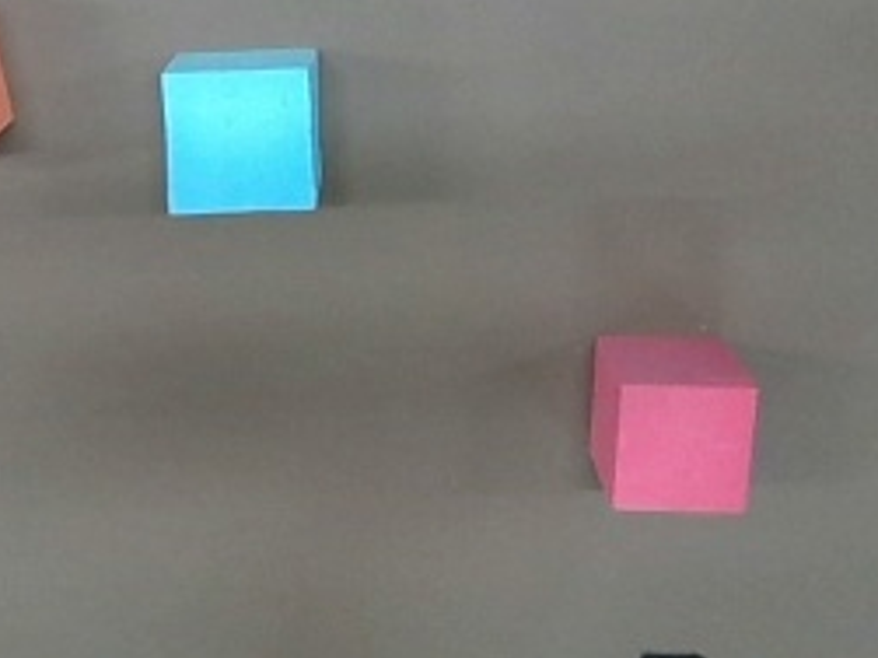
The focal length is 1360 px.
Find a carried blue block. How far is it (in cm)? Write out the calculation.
Position in the image: (243, 155)
Opposite edges: (239, 55), (245, 212)
Size in the image = sqrt((245 - 239)^2 + (212 - 55)^2) = 157 px
Physical size: about 6.4 cm
Distance from the camera = focal length * physical size / size in the image = 1360 * 6.4 / 157 = 55.4 cm
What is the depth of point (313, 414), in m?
0.642
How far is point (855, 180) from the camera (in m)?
0.611
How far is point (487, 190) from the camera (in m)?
0.614
